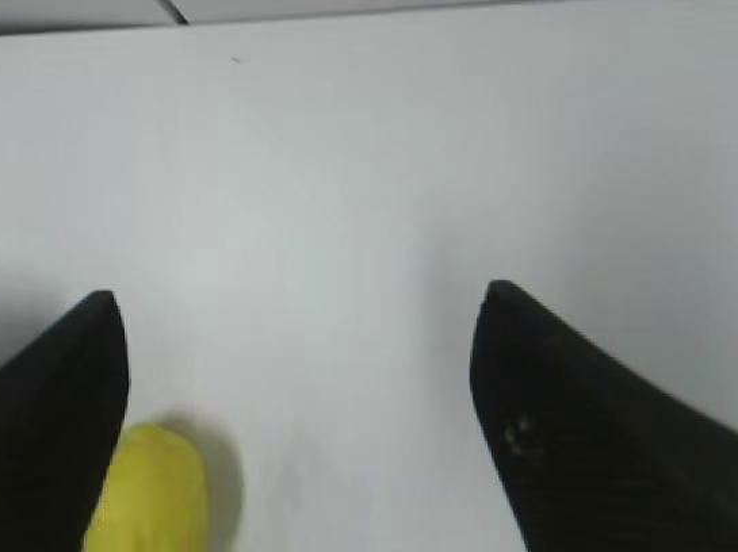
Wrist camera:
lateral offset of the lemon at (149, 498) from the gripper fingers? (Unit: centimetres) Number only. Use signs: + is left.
6
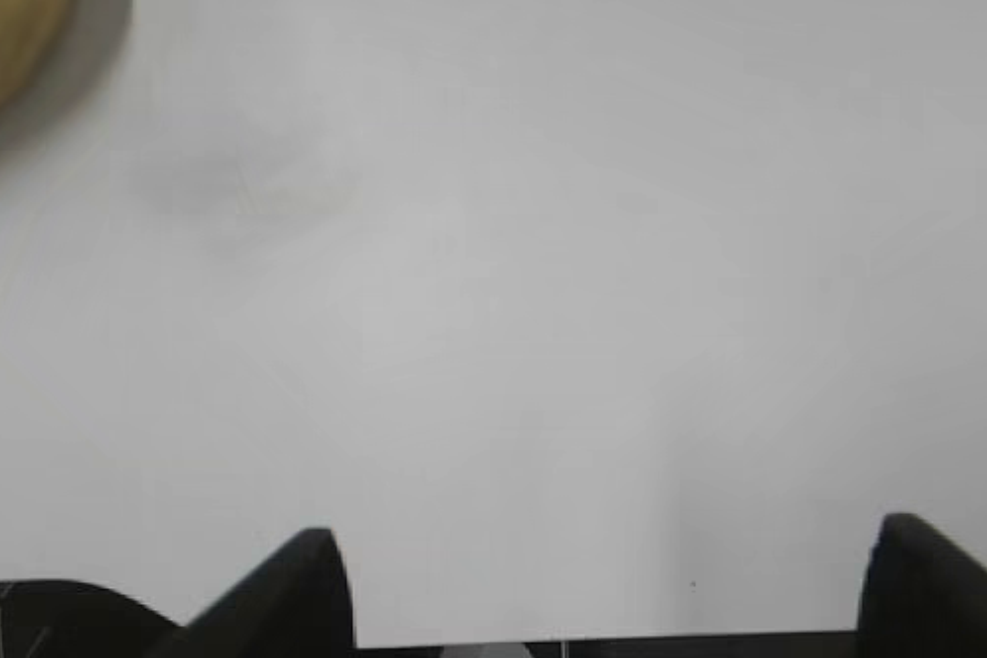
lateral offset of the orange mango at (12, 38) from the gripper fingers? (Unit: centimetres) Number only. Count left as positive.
14
